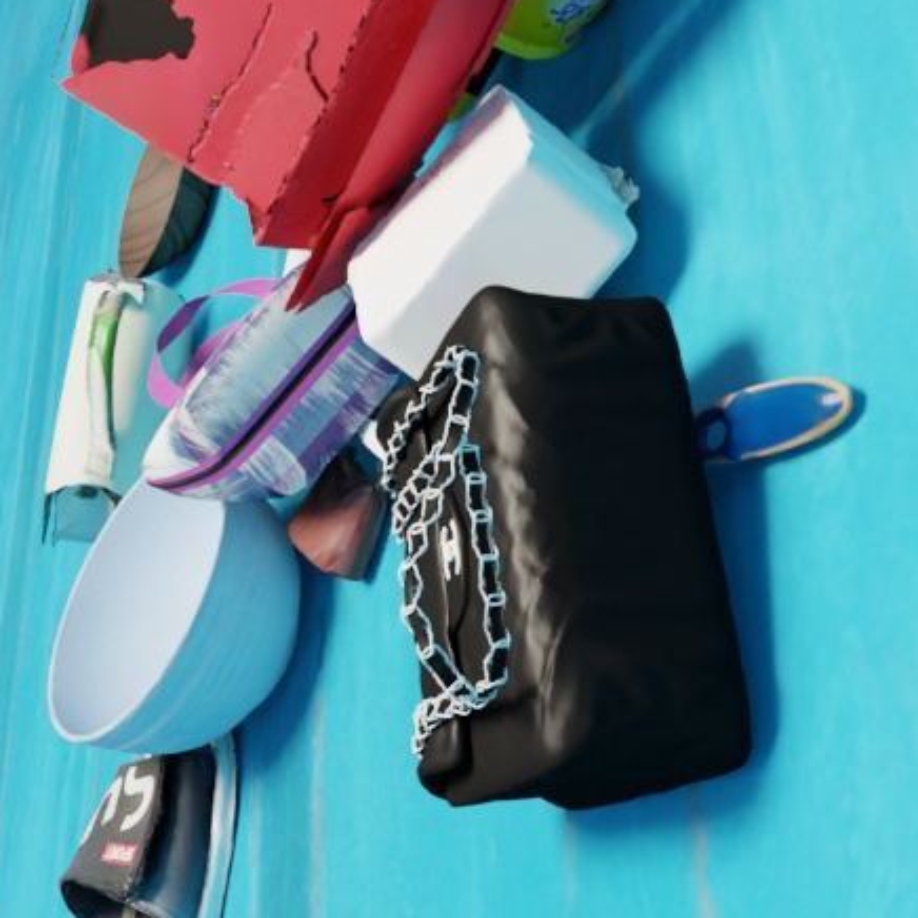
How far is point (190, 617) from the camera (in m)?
0.87
